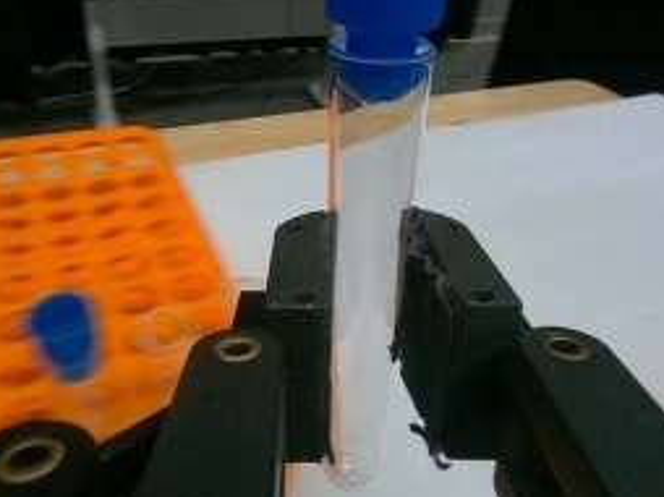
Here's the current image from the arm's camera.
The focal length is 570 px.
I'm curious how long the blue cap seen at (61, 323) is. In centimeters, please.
2 centimeters
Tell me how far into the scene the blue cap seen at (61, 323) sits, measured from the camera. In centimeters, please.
14 centimeters
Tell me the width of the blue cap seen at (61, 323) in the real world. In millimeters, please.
13 millimeters
